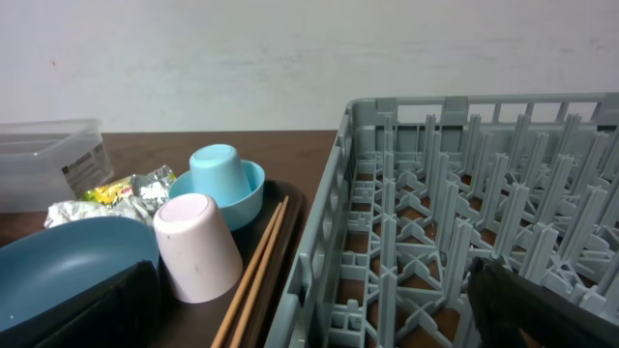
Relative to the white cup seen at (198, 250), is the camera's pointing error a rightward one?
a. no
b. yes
b. yes

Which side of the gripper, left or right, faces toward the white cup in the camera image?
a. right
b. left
b. left

